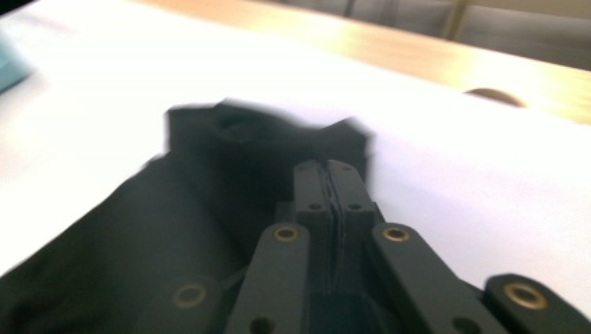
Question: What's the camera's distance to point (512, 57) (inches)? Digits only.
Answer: 11.3

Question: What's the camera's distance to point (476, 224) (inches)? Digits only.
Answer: 6.5

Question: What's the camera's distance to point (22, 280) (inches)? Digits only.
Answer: 5.8

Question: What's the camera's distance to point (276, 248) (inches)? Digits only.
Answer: 2.5

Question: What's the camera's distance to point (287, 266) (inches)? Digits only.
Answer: 2.3

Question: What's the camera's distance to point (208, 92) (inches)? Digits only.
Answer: 9.8

